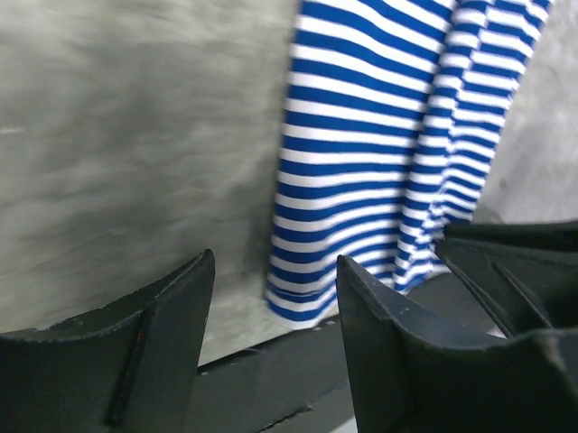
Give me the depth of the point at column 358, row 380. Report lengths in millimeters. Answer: 99 mm
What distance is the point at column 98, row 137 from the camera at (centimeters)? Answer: 10.9 cm
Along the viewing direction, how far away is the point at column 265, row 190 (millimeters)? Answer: 154 mm
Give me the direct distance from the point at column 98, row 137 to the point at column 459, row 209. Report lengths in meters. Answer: 0.218 m
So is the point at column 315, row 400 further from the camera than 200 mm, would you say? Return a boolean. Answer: True
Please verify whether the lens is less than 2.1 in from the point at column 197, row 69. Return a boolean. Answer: False
